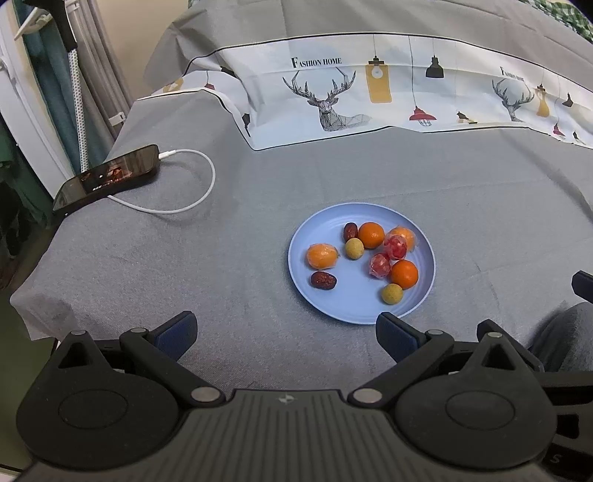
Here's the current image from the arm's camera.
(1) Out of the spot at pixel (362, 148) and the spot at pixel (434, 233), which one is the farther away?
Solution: the spot at pixel (362, 148)
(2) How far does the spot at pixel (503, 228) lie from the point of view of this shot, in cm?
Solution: 36.3 cm
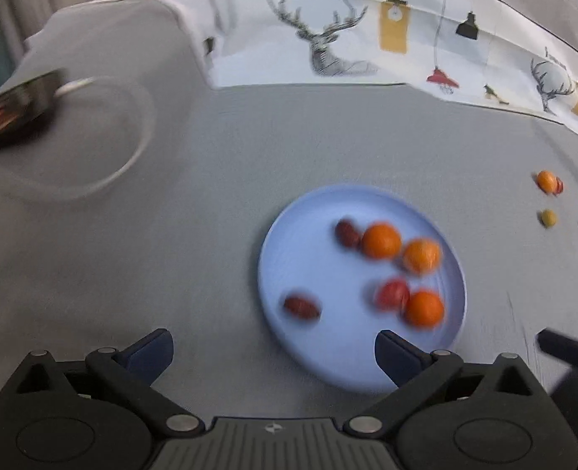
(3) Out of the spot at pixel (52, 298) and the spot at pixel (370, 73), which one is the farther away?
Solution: the spot at pixel (370, 73)
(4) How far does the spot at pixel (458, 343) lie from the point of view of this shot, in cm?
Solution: 25.2 cm
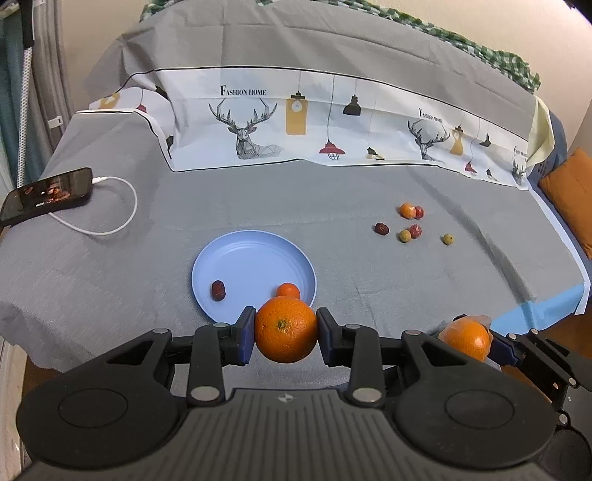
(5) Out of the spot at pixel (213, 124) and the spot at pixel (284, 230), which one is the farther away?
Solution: the spot at pixel (213, 124)
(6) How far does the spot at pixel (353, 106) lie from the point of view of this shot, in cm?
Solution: 70.8 cm
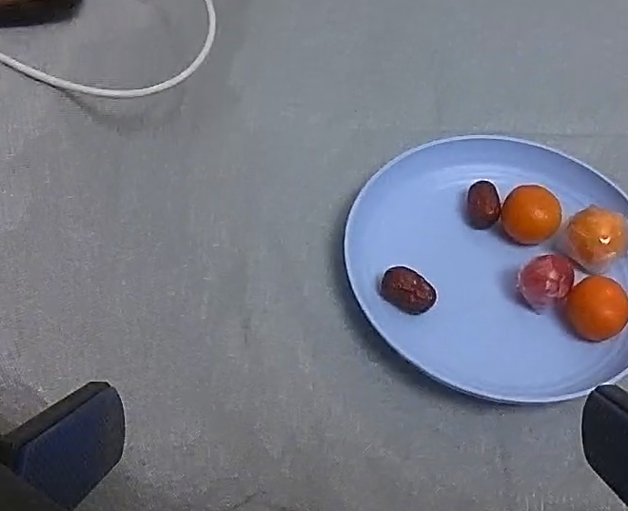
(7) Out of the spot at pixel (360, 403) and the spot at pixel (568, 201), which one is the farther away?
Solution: the spot at pixel (568, 201)
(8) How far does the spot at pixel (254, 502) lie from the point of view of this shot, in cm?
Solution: 31.1 cm
